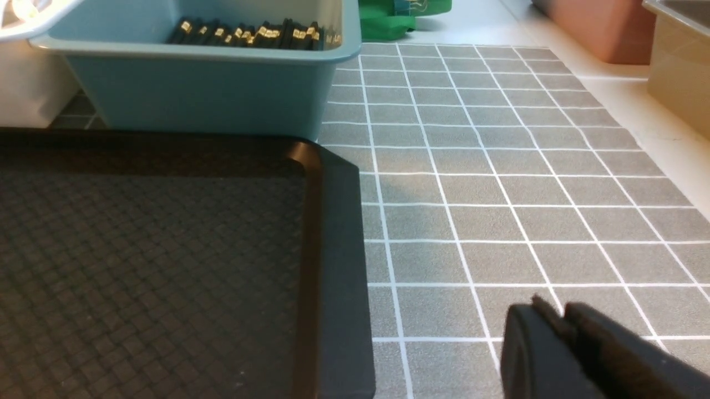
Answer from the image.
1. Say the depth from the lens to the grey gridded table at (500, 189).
40.7 cm.
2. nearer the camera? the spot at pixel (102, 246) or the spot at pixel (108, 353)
The spot at pixel (108, 353).
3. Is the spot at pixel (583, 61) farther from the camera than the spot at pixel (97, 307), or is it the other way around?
The spot at pixel (583, 61).
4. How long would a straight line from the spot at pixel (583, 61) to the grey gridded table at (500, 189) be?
32.1 cm.
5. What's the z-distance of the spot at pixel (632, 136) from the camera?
49.2 cm.
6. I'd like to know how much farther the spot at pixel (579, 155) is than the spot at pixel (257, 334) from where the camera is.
18.4 cm.
